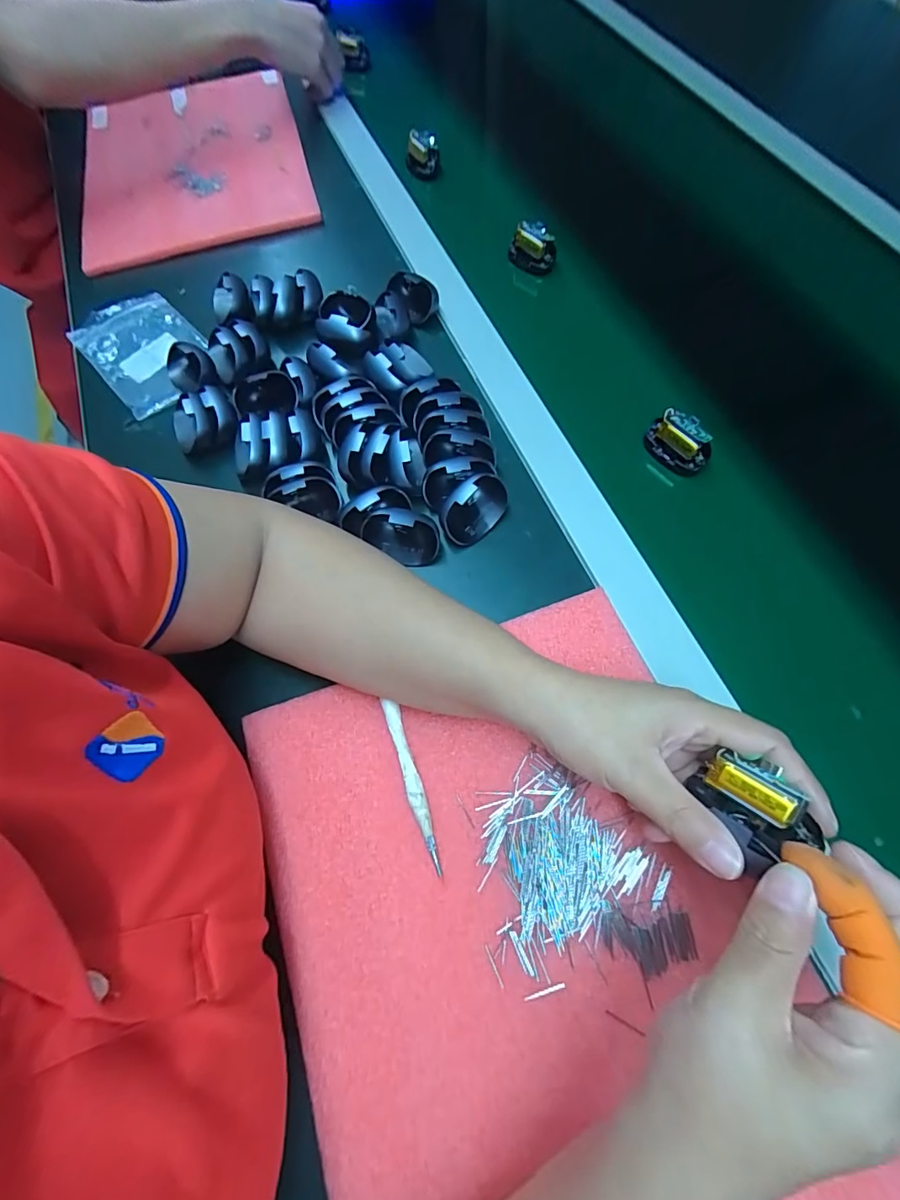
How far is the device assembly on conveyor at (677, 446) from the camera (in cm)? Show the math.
Edge pixels: (652, 423), (707, 464)
True size ≈ 5.5 cm
Apparent size = sqrt((707 - 652)^2 + (464 - 423)^2) = 69 px
Focal length ≈ 480 px
Distance from the camera = focal length * true size / apparent size = 480 * 5.5 / 69 = 38.3 cm
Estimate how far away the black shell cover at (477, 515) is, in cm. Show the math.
Edge pixels: (474, 474), (474, 545)
True size ≈ 5.4 cm
Apparent size = 545 - 474 = 71 px
Distance from the camera = focal length * true size / apparent size = 480 * 5.4 / 71 = 36.5 cm
